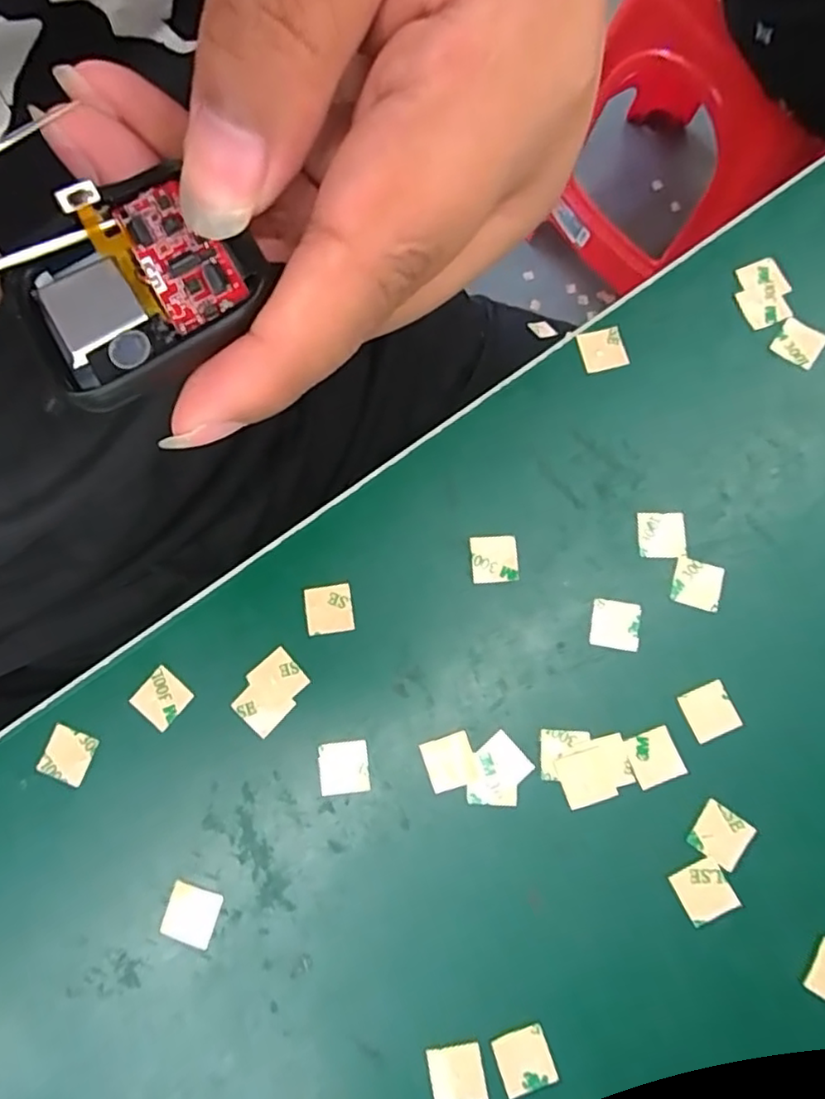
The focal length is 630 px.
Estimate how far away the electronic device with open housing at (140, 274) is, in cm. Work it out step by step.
Edges: (58, 387), (255, 240)
Real size ≈ 4.4 cm
Size in the image = √((255 - 58)² + (387 - 240)²) = 246 px
Depth = focal length · real size / size in the image = 630 · 4.4 / 246 = 11.3 cm
